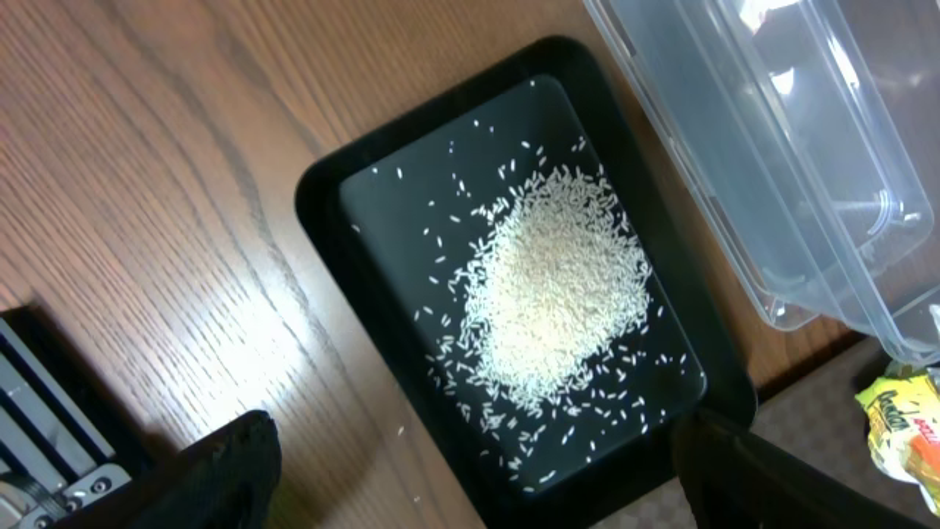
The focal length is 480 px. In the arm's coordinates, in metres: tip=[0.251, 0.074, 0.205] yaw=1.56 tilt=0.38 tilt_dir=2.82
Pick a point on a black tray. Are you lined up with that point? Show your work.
Black tray: at (539, 97)
Going straight down, the gripper lands at: (431, 284)
Gap right in the picture: about 0.068 m
Gap up in the picture: about 0.119 m
Picture right, in the arm's axes = (cos(yaw), sin(yaw)) = (cos(1.56), sin(1.56)) = (0.011, 1.000)
Picture up, in the arm's axes = (-sin(yaw), cos(yaw)) = (-1.000, 0.011)
Move = gap right * picture right + gap up * picture up = 0.068 * (0.011, 1.000) + 0.119 * (-1.000, 0.011) = (-0.118, 0.069) m
Target = tip + move = (0.251, 0.074) + (-0.118, 0.069) = (0.133, 0.143) m
Length of the move = sqrt((-0.118)^2 + 0.069^2) = 0.137 m
Lined up (within 0.02 m)? 0.137 >= 0.02, so no
